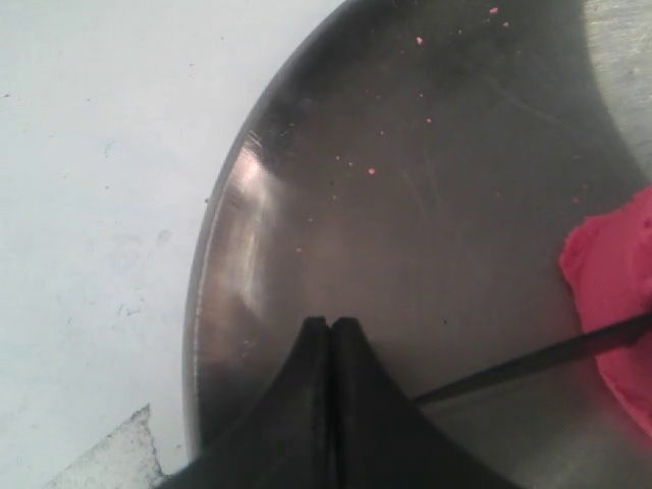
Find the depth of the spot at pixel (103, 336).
0.144 m
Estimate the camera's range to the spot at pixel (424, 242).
0.137 m
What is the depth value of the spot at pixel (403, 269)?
0.135 m
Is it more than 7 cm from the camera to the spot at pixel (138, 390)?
yes
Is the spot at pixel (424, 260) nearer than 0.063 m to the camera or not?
no
